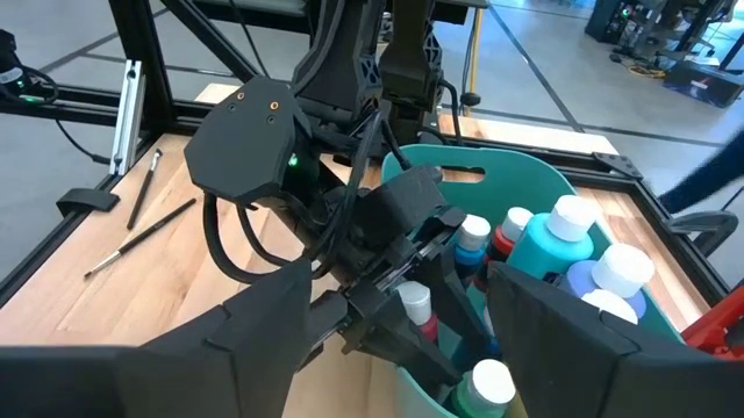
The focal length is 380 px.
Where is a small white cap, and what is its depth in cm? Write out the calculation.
Location: (414, 292)
Edges: (409, 281), (426, 321)
Size in pixels = sqrt((426 - 409)^2 + (321 - 281)^2) = 43 px
True size: about 3.0 cm
Depth = focal length * true size / size in pixels = 380 * 3.0 / 43 = 26.5 cm
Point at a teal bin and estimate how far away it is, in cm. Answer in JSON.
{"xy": [523, 184], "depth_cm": 41.4}
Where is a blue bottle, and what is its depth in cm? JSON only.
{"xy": [553, 245], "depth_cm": 27.1}
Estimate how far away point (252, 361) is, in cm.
6.7
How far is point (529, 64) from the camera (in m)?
3.48
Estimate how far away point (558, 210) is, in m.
0.27
